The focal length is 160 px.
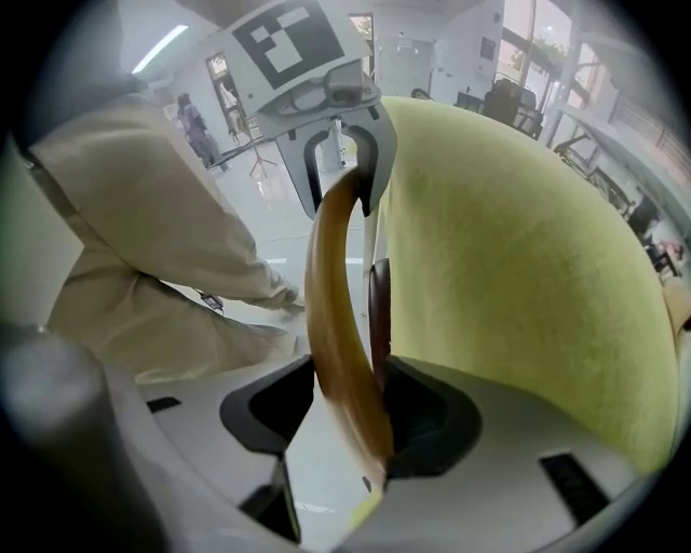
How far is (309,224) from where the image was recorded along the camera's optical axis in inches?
50.67

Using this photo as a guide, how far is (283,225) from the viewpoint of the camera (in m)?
1.311

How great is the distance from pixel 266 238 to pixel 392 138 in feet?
4.445

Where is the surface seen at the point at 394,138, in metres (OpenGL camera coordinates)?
(0.042, 0.129, -0.123)

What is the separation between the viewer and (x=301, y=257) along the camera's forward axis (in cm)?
112.0

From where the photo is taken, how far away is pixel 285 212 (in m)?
1.398

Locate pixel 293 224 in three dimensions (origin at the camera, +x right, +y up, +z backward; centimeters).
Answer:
(-47.1, 44.4, -130.4)

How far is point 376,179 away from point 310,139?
0.241 feet

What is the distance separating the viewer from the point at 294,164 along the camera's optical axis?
0.424ft

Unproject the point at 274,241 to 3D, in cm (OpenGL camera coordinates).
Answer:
(-59.3, 28.2, -122.5)

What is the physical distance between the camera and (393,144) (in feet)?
0.413

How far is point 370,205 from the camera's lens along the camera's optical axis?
17.3cm

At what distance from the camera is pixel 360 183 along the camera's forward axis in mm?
171

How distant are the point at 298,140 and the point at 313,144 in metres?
0.015

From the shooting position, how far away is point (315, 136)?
117 mm
